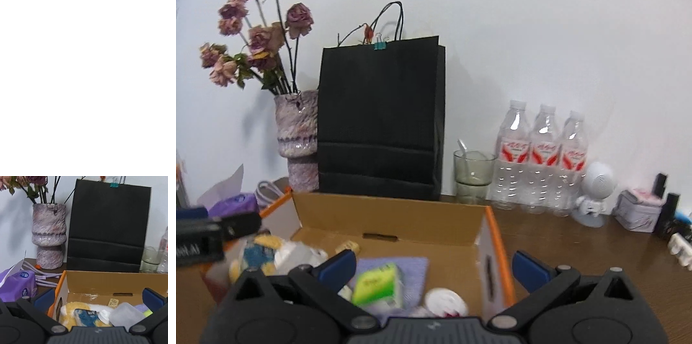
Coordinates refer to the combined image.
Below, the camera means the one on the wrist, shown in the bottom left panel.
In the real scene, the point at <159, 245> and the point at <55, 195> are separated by 49.3 centimetres, point to point.
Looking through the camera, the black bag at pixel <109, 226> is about 42.8 centimetres away.
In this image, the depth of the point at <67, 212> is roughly 52.0 centimetres.
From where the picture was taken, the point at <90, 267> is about 47.6 centimetres away.
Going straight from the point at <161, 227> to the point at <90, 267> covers 34.2 centimetres.
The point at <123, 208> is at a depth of 40.3 centimetres.
